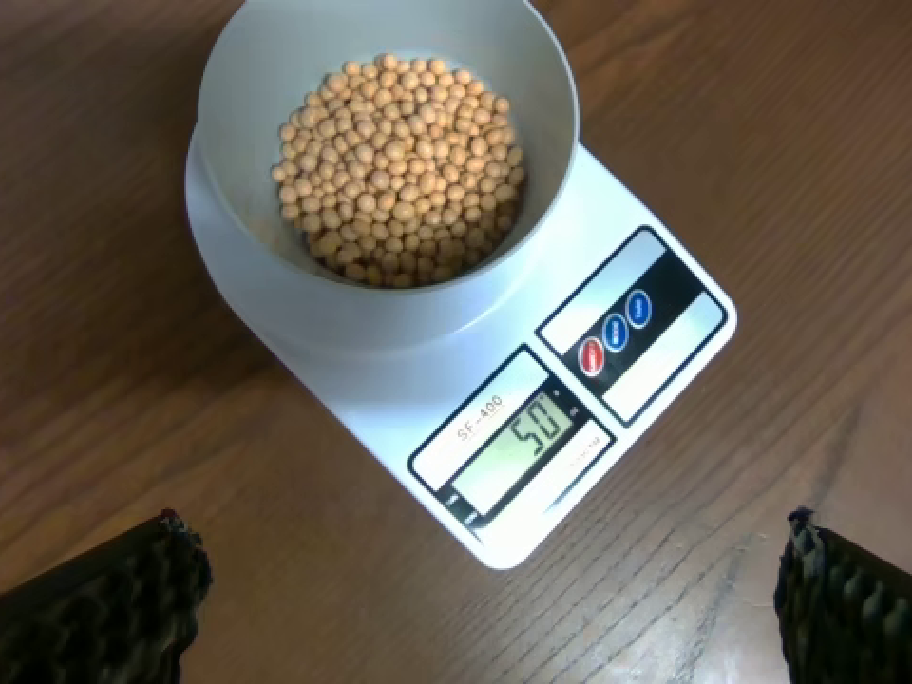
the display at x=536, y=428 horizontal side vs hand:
right
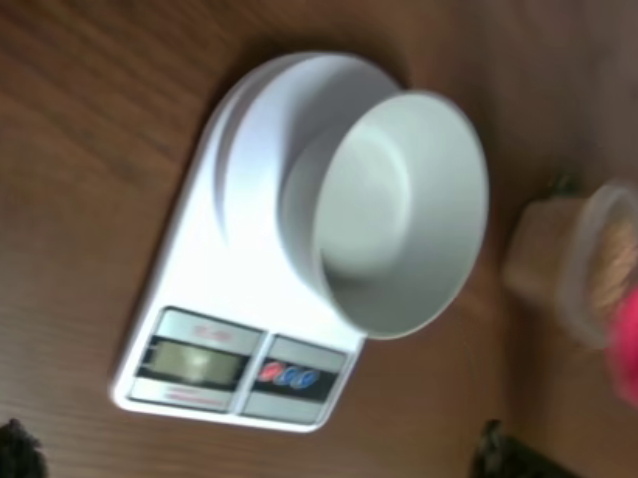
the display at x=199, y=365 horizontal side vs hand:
left
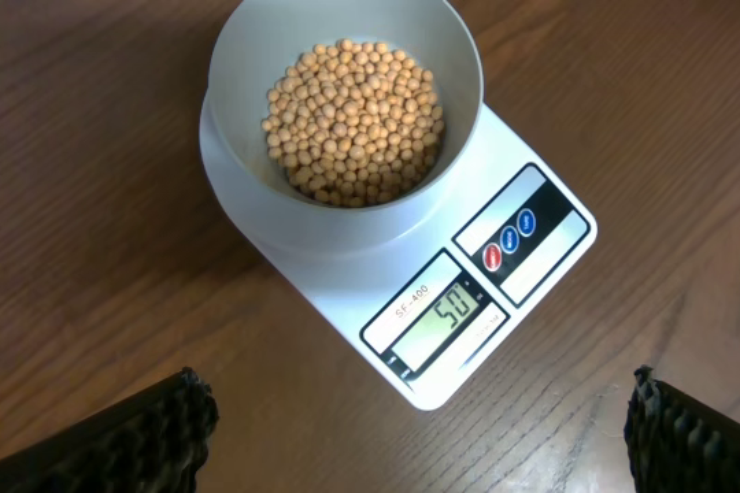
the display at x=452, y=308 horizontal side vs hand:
right
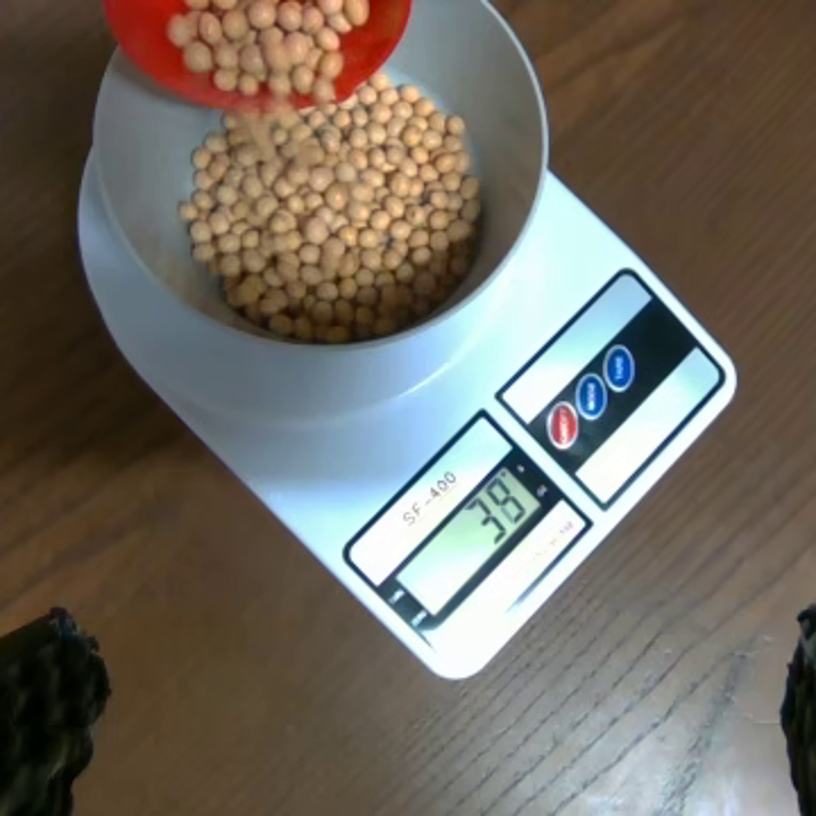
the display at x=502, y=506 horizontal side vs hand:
right
